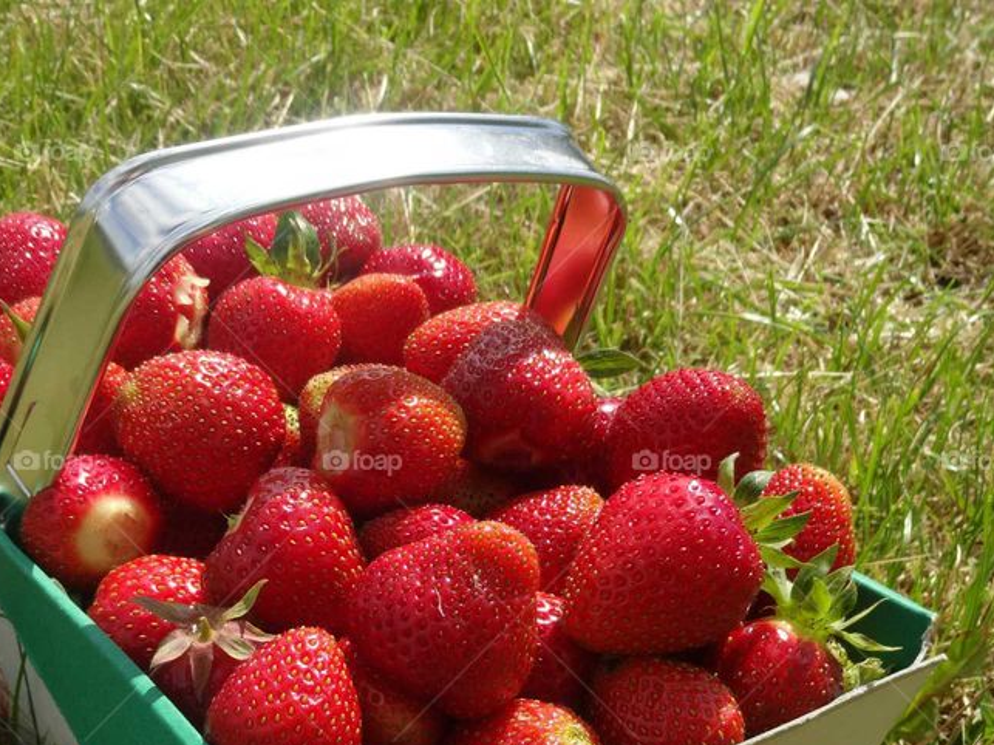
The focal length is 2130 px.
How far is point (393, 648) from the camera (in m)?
0.404
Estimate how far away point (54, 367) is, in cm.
41.8
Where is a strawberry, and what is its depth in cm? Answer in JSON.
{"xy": [662, 569], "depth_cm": 40.5}
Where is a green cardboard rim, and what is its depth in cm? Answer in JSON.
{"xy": [84, 654], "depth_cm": 41.4}
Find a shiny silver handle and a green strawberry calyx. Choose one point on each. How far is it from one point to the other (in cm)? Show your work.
Shiny silver handle: at (246, 187), depth ≈ 40.0 cm
Green strawberry calyx: at (827, 614), depth ≈ 42.3 cm
Gap across the image ≈ 14.0 cm
Depth gap = 42.3 − 40.0 = 2.3 cm
Total distance = √(gap across the image² + depth gap²) = √(14.0² + 2.3²) = 14.2 cm
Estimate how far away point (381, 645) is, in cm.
40.5
